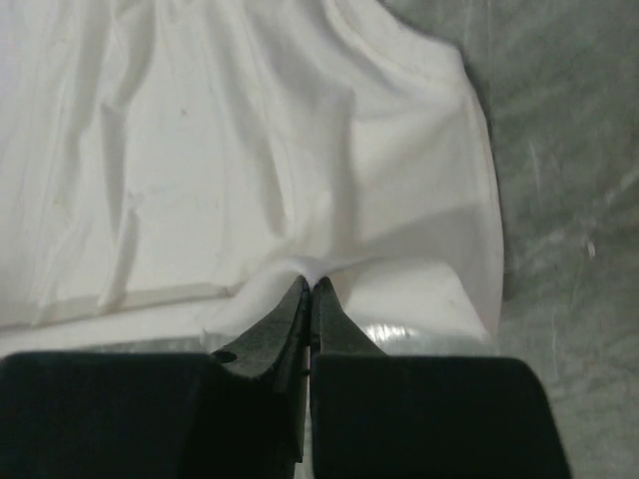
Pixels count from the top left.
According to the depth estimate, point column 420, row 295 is 26.8 centimetres from the camera.
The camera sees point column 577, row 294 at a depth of 23.9 centimetres.
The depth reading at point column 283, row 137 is 29.8 centimetres.
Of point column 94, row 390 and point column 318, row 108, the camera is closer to point column 94, row 390.
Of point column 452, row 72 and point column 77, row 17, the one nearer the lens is point column 452, row 72.
